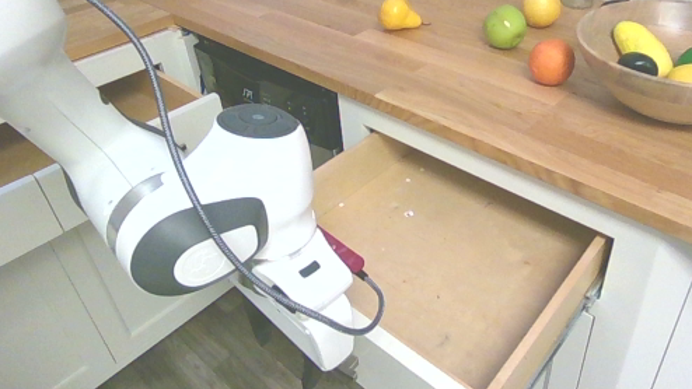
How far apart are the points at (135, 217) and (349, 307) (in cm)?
21.7
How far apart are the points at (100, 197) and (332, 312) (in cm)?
22.7
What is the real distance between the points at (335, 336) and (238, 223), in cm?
16.4
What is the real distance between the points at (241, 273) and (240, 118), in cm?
16.1
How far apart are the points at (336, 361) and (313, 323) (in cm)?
5.9
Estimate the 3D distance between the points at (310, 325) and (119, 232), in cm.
18.6
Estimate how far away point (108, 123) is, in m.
0.462
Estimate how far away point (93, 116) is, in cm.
44.7
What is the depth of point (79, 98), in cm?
43.1
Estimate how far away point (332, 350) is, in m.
0.524
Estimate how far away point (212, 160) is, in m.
0.439
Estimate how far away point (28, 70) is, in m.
0.306
